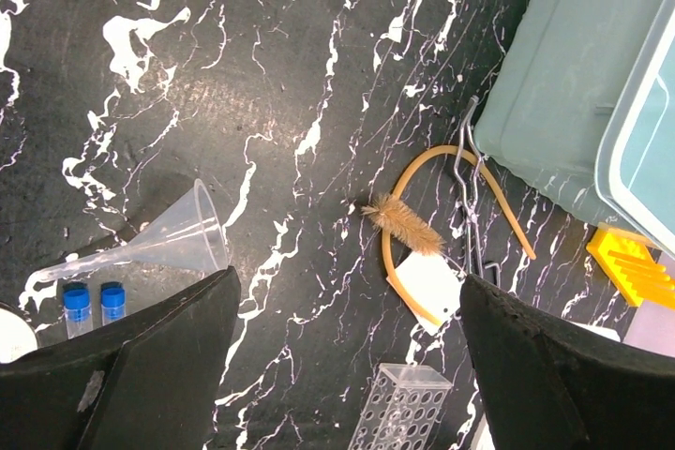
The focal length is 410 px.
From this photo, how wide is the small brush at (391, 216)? around 26 mm
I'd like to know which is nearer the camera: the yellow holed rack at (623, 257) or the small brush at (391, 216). the small brush
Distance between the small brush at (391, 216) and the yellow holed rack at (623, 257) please around 433 mm
